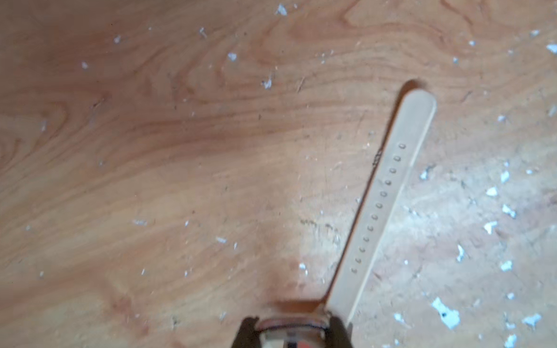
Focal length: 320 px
<question>Please compare point <155, 92> and point <423, 317> and say which is nearer to the camera. Tell me briefly.</question>
<answer>I'd say point <155, 92>.</answer>
<question>Please compare point <318, 330> and point <105, 312> and say which is nearer to the camera. Tell me briefly.</question>
<answer>I'd say point <318, 330>.</answer>
<question>Could you estimate how far point <550, 241> is from the camera? No need to be exact. Tell me briefly.</question>
<answer>6 inches, roughly.</answer>
<question>How far do you reckon point <550, 241> is from point <155, 92>? No need to be exact. Tell me briefly.</question>
<answer>Just about 8 inches.</answer>
<question>how about point <99, 98>, is it farther than 3.1 inches from the camera
Return a boolean.</question>
<answer>True</answer>
<question>please estimate depth for point <310, 150>
No need to be exact. Tell me briefly.</question>
<answer>Its depth is about 6 inches.</answer>
<question>How far from point <318, 330> is point <105, 312>? No need to be exact. Tell me briefly.</question>
<answer>Roughly 6 inches in a straight line.</answer>
